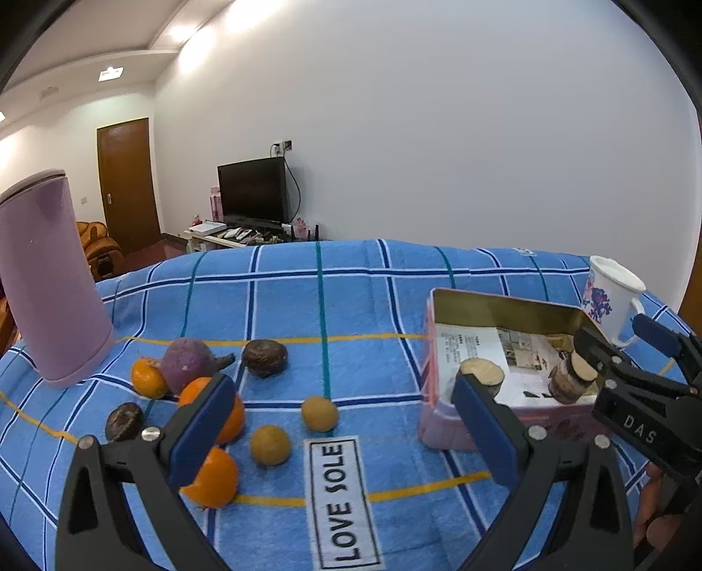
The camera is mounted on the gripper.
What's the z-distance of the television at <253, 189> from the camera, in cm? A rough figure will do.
170 centimetres
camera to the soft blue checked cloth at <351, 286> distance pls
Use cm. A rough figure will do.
30 centimetres
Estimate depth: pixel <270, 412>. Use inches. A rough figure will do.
7 inches
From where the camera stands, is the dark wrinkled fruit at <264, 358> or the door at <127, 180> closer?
the dark wrinkled fruit
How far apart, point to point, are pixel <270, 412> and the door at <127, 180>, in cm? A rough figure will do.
450 centimetres
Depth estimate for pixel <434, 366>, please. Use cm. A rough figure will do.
17 centimetres
